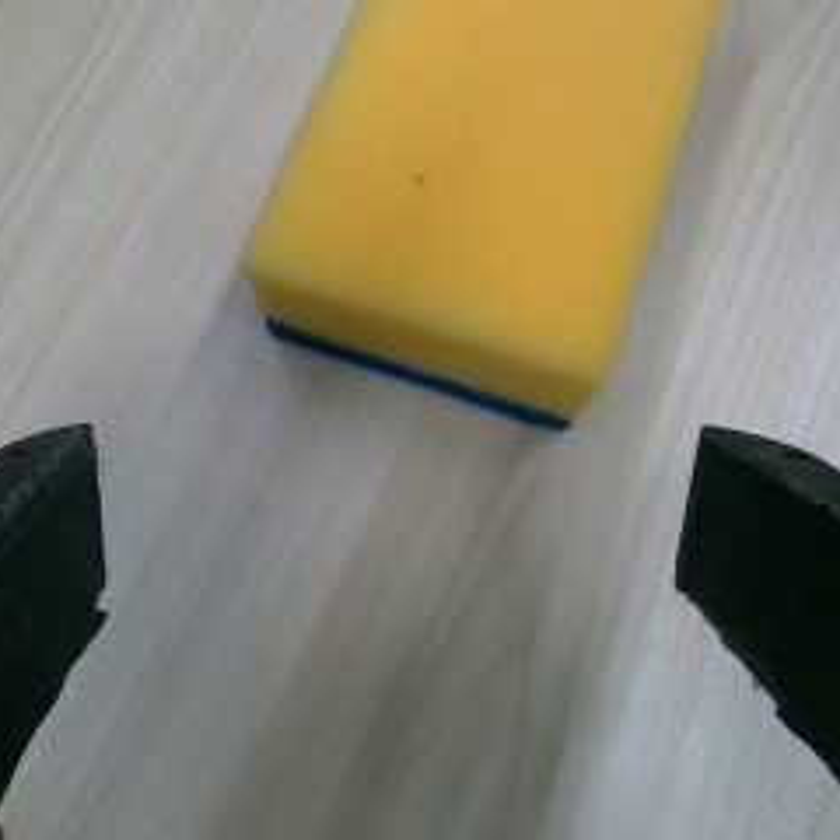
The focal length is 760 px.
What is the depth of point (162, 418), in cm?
16.9
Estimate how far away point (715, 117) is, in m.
0.178
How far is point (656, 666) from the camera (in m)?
0.145
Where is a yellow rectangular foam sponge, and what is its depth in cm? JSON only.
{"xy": [453, 236], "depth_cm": 13.6}
